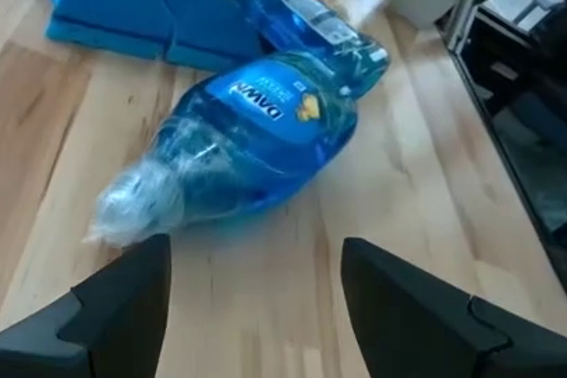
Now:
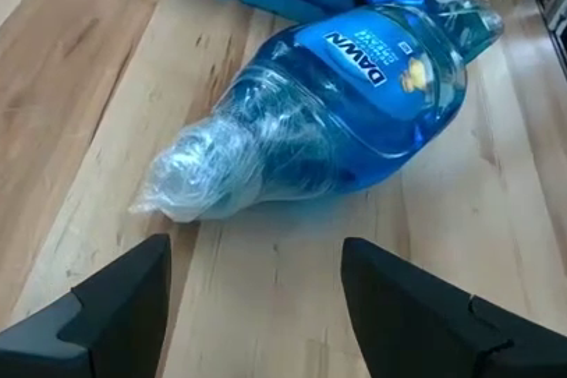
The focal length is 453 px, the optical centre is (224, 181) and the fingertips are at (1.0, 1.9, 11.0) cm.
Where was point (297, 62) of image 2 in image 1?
[207, 109]
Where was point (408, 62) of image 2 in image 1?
[302, 97]
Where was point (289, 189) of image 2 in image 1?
[208, 210]
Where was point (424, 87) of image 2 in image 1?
[317, 115]
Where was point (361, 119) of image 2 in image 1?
[264, 148]
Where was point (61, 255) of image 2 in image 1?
[28, 284]
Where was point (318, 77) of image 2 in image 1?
[223, 119]
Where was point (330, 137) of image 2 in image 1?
[238, 165]
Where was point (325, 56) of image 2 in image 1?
[229, 102]
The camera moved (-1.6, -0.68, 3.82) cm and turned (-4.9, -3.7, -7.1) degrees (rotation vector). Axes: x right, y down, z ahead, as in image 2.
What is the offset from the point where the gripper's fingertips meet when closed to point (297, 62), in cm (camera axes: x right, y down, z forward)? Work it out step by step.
Same point in image 1: (207, 109)
Lens distortion: small
Without the rotation = (207, 109) rotated by (4.9, 3.7, 7.1) degrees = (248, 69)
Shift in x = 248 - 297 = -49 px
Pixels from centre = 248 - 224 = 24 px
Depth = (focal length * move right - pixels from centre * move ahead) / shift = (453 * (-1.6) - 24 * 3.82) / (-49) = (-724.8 - 91.68) / (-49) = -816.48 / (-49) = 16.7 cm
Right of the camera = (x - centre x) * depth / focal length = (297 - 224) * 16.7 / 453 = 2.7 cm
Down from the camera = (y - centre y) * depth / focal length = (62 - 181) * 16.7 / 453 = -4.4 cm
Offset = (right, down, depth) - fingertips = (2.7, -4.4, 16.7) - (1.0, 1.9, 11.0) = (1.7, -6.3, 5.7) cm
Is that point where the fingertips would close? no
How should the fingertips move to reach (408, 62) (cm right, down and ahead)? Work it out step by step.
Same point in image 1: (302, 97)
Lens distortion: small
Without the rotation = (302, 97) rotated by (4.9, 3.7, 7.1) degrees = (347, 67)
Shift in x = 347 - 408 = -61 px
Pixels from centre = 347 - 224 = 123 px
Depth = (focal length * move right - pixels from centre * move ahead) / shift = (453 * (-1.6) - 123 * 3.82) / (-61) = (-724.8 - 469.86) / (-61) = -1194.66 / (-61) = 19.6 cm
Right of the camera = (x - centre x) * depth / focal length = (408 - 224) * 19.6 / 453 = 8.0 cm
Down from the camera = (y - centre y) * depth / focal length = (62 - 181) * 19.6 / 453 = -5.1 cm
Offset = (right, down, depth) - fingertips = (8.0, -5.1, 19.6) - (1.0, 1.9, 11.0) = (7.0, -7.0, 8.6) cm
Is that point where the fingertips would close? no
